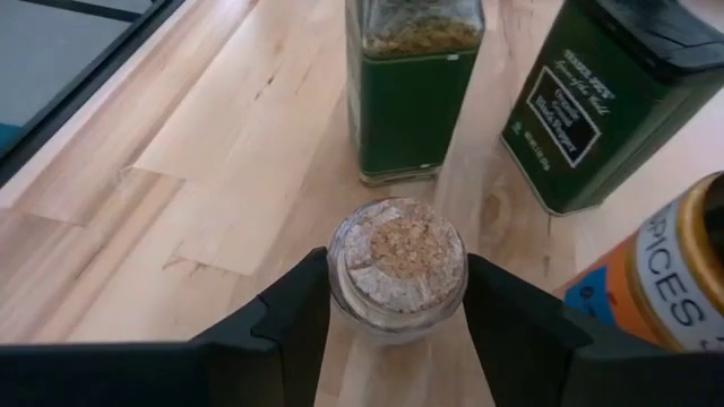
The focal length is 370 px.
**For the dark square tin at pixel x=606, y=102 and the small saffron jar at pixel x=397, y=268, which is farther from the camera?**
dark square tin

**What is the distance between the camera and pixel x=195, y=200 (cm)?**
17.7

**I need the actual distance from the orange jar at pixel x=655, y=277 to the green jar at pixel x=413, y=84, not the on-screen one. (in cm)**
9.1

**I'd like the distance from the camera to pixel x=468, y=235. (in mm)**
171

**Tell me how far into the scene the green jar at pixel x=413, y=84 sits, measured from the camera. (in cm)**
13.1

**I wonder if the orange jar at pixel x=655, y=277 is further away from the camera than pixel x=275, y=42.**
No

